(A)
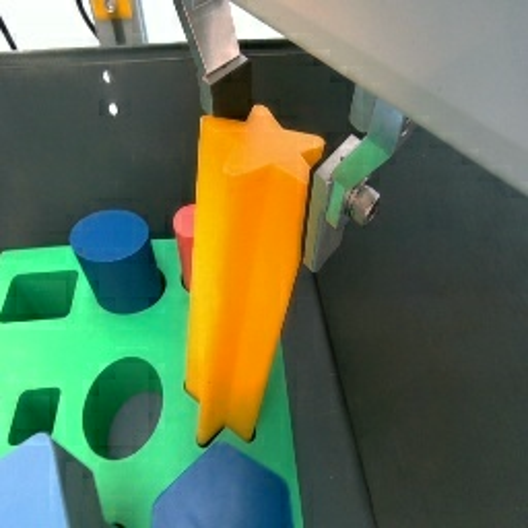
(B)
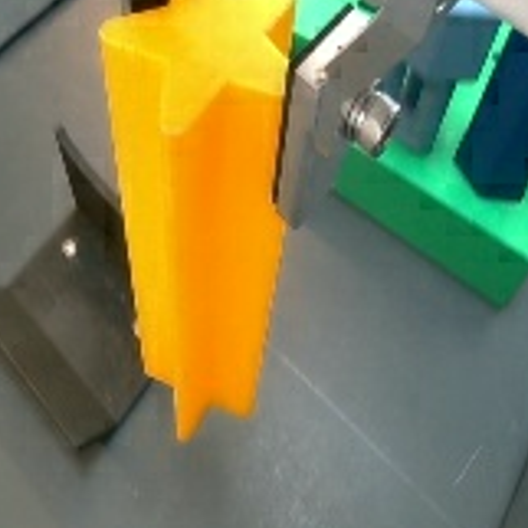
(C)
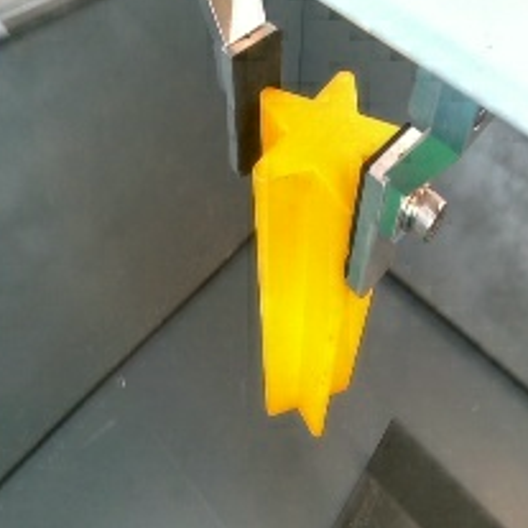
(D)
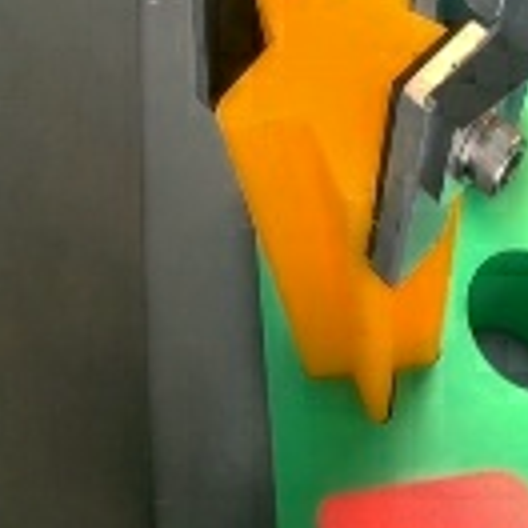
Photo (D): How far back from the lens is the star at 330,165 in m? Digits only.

0.131

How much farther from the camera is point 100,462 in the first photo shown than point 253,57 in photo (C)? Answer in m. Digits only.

0.051

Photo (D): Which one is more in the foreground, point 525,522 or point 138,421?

point 525,522

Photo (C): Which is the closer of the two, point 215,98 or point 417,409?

point 417,409

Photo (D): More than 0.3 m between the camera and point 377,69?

No

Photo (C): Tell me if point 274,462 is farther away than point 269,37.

Yes

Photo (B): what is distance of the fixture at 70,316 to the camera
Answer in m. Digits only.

0.355

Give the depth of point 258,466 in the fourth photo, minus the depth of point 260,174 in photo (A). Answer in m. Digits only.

0.166

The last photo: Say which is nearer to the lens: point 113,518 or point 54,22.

point 113,518

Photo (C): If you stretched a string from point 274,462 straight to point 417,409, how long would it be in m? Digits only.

0.135

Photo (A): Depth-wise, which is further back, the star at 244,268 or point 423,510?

point 423,510

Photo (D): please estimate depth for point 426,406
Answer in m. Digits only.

0.234

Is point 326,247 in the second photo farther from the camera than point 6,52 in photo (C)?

Yes

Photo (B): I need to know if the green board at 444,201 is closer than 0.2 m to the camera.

No

